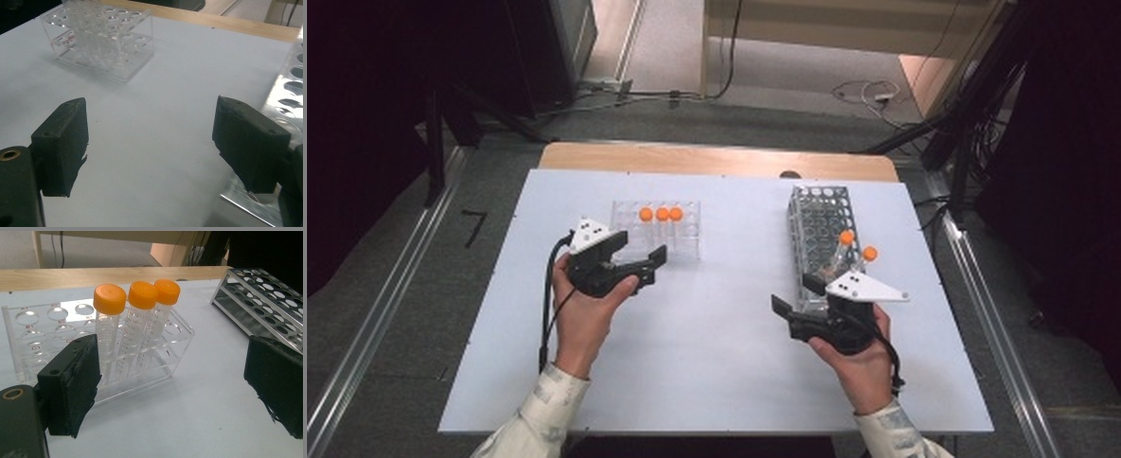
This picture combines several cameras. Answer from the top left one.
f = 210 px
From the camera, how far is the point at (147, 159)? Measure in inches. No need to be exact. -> Roughly 8 in.
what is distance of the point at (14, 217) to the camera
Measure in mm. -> Roughly 45 mm.
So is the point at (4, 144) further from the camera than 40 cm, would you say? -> no
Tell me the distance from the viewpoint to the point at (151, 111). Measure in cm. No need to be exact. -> The point at (151, 111) sits about 26 cm away.
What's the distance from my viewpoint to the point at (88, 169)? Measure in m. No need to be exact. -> Estimated at 0.21 m.
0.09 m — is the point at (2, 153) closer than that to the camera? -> yes
